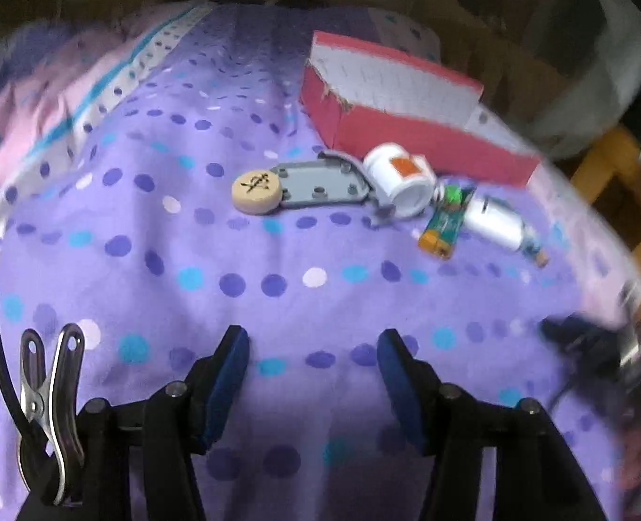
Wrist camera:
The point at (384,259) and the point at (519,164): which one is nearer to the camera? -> The point at (384,259).
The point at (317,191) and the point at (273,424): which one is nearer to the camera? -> The point at (273,424).
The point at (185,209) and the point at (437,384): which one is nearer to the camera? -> The point at (437,384).
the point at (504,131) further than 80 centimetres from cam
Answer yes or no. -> No.
